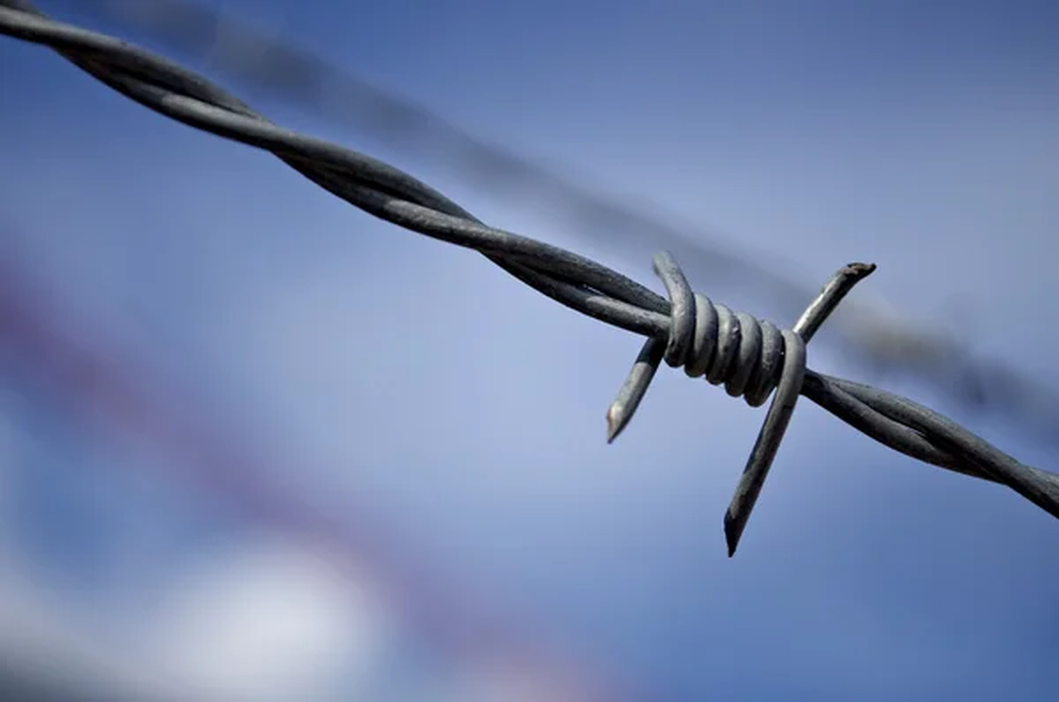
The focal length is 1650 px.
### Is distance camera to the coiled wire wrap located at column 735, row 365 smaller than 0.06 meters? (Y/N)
N.

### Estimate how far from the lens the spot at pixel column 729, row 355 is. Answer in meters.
That's 0.144 meters.

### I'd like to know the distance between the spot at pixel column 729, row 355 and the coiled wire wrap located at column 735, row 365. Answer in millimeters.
Approximately 1 millimeter.

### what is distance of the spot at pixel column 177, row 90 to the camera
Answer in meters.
Its depth is about 0.137 meters.

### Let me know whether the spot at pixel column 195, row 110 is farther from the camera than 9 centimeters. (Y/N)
Y.

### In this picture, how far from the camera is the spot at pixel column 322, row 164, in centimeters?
About 14.1 centimeters from the camera.

